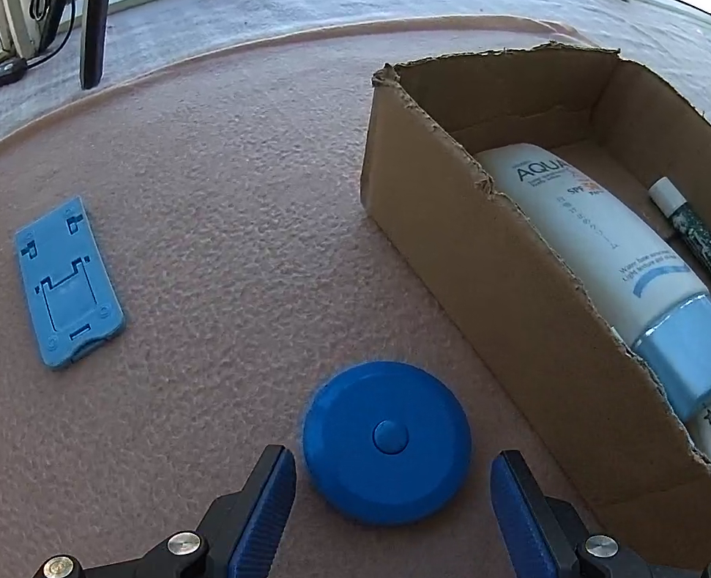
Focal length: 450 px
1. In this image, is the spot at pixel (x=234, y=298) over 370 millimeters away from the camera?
no
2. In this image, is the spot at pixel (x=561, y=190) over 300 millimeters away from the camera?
no
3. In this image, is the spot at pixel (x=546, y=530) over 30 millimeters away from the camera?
yes
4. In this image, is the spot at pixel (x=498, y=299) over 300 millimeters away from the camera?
no
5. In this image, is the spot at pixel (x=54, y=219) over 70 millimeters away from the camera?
yes
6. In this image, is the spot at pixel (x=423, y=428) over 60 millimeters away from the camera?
yes
